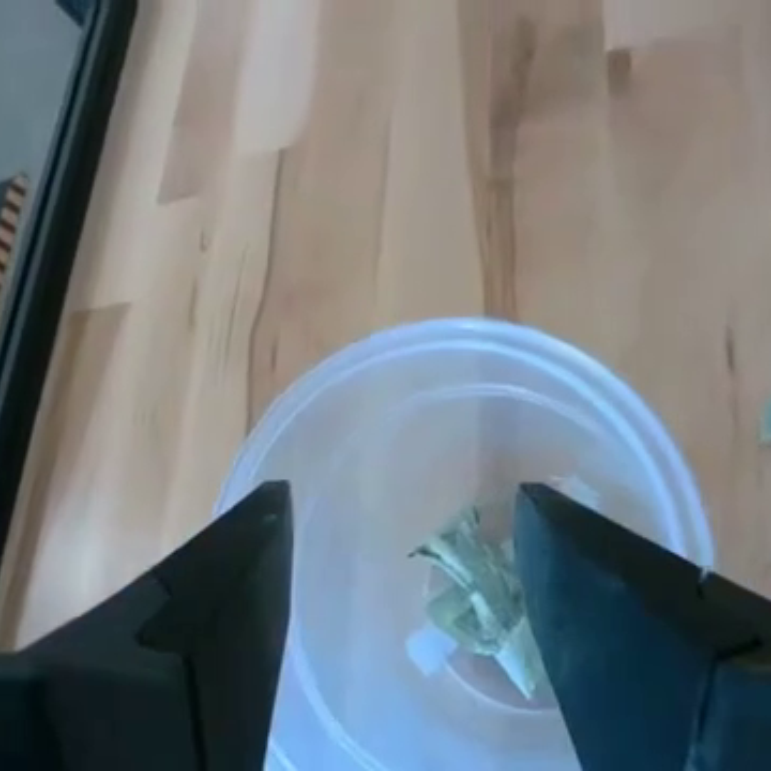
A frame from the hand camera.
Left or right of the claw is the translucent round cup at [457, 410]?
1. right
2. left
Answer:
1. right
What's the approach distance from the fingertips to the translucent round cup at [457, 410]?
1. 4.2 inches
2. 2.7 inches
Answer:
2. 2.7 inches
